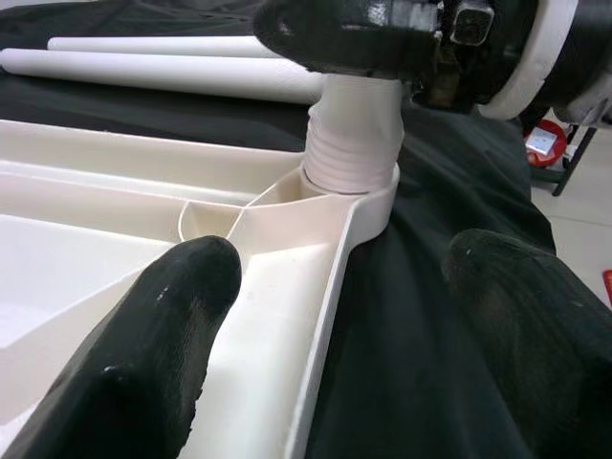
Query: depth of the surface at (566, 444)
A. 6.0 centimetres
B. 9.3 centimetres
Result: A.
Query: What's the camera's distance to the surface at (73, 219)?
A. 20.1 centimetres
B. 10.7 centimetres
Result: A.
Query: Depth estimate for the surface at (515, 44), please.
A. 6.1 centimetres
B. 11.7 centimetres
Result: B.
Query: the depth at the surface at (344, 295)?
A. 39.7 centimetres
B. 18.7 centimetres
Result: B.
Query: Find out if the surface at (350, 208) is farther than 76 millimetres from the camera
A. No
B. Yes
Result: B.
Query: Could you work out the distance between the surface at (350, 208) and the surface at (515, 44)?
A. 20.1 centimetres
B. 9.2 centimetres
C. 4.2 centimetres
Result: B.
